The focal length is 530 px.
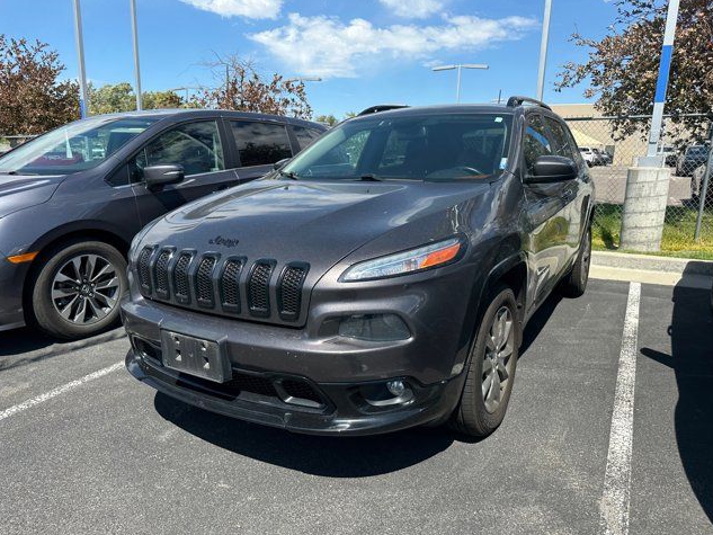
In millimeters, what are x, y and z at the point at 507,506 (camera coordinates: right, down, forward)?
(644, 1019, 2281)

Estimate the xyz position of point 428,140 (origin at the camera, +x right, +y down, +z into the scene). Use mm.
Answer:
(470, -830, 3484)

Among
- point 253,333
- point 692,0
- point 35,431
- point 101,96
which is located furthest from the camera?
point 101,96

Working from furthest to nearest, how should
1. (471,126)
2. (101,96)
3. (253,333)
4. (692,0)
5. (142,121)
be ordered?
(101,96)
(692,0)
(142,121)
(471,126)
(253,333)

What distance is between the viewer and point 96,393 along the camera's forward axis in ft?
11.0

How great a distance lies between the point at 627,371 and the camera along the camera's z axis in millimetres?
3683

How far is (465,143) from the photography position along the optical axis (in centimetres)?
334

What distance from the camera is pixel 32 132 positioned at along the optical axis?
55.9ft

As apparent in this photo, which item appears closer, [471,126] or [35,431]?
[35,431]

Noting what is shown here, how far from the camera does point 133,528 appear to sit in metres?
2.16

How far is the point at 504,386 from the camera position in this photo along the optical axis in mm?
2895

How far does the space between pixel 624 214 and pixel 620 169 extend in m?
18.9

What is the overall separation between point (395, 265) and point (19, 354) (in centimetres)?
329

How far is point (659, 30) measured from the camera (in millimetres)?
8821

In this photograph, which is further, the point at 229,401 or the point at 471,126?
the point at 471,126

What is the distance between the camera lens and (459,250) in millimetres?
2317

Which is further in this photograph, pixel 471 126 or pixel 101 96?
pixel 101 96

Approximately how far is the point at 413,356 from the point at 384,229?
572mm

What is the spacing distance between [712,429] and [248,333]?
2527mm

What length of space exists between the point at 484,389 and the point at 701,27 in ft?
27.5

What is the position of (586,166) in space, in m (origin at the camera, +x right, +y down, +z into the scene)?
(2.33, -1.03, 5.42)

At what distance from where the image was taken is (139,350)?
9.04ft

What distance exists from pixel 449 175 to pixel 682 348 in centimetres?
247
